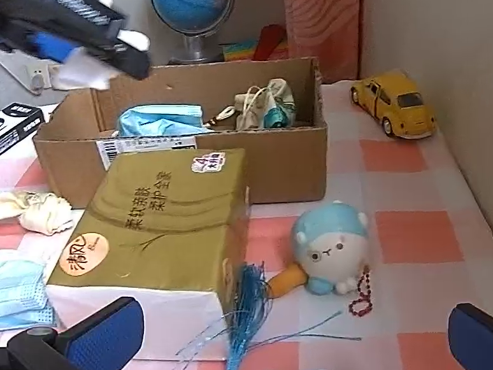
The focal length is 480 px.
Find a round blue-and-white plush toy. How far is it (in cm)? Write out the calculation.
Pixel: (330, 236)
Edges: (328, 204), (331, 291)
Span in the image = √((331 - 328)² + (291 - 204)²) = 87 px
Real span ≈ 5.2 cm
Depth = focal length × real span / span in the image = 480 × 5.2 / 87 = 28.7 cm
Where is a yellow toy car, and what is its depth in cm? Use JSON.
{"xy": [390, 95], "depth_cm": 43.8}
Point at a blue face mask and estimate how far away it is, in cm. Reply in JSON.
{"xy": [4, 288], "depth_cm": 24.9}
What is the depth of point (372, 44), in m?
0.82
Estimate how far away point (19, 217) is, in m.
0.33
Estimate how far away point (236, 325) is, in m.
0.25
